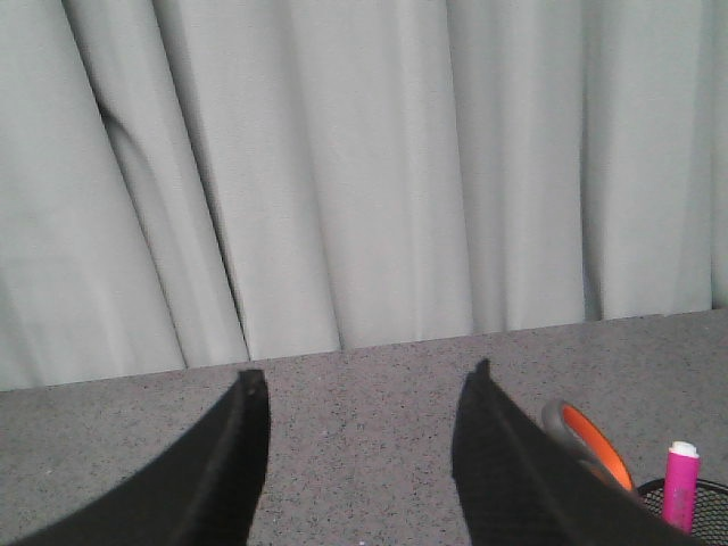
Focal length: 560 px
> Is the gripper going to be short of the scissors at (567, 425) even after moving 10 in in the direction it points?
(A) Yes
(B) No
B
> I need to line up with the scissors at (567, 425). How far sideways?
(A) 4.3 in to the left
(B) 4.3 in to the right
B
